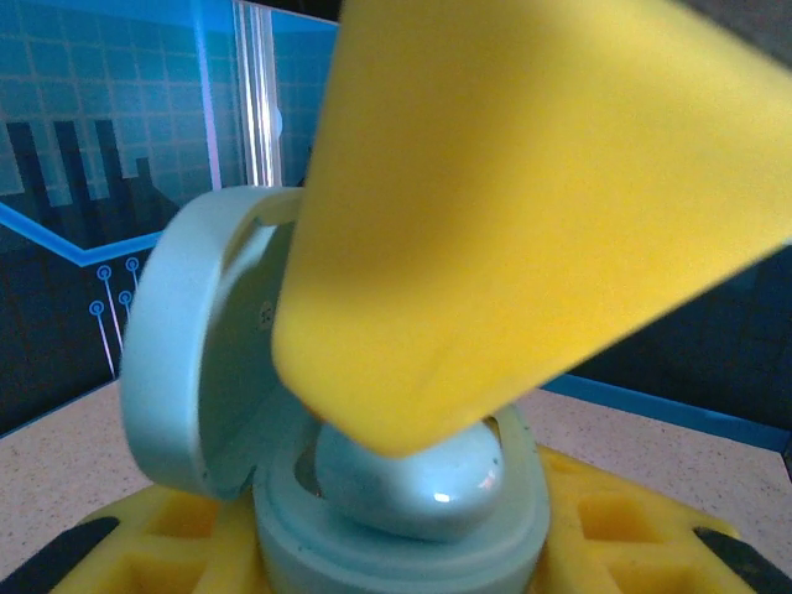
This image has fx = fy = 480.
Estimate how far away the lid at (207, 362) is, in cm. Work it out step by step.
True size ~ 3.4 cm
Edges: (204, 493), (213, 192)
Size in pixels = sqrt((213 - 204)**2 + (493 - 192)**2) = 301 px
Depth = focal length * true size / size in pixels = 480 * 3.4 / 301 = 5.4 cm
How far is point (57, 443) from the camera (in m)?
0.47
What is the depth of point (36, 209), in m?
0.49
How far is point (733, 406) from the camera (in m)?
0.55
